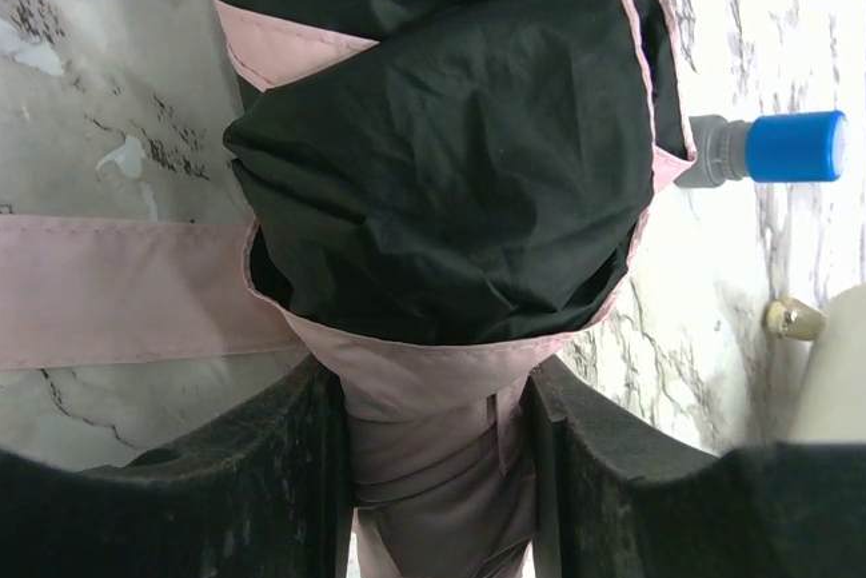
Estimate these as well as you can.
sensor-to-pink strap at (30, 293) distance	107 mm
L/R of the pink strap at (30, 293) w.r.t. gripper	left
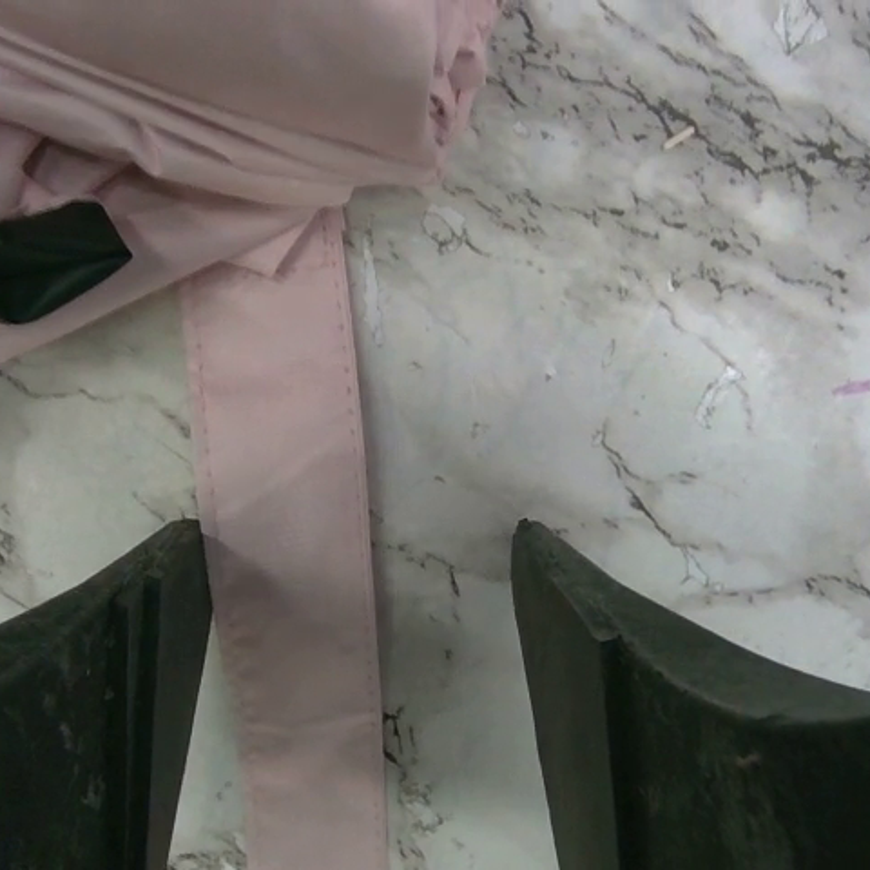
sensor-to-long pink strap distance	145 mm
L/R of the long pink strap w.r.t. gripper	left
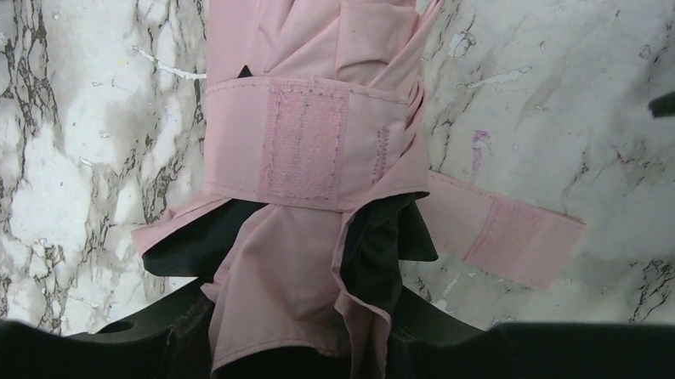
sensor-to-umbrella distance	87 mm
L/R of the pink strap at (513, 238) w.r.t. gripper	right
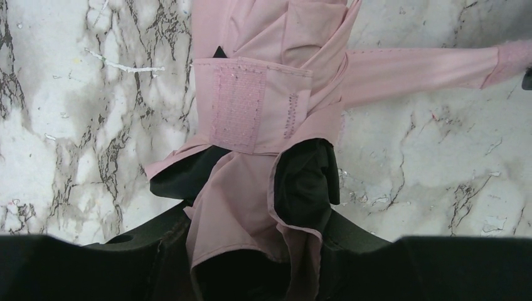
sensor-to-umbrella distance	84 mm
L/R of the umbrella w.r.t. gripper	right
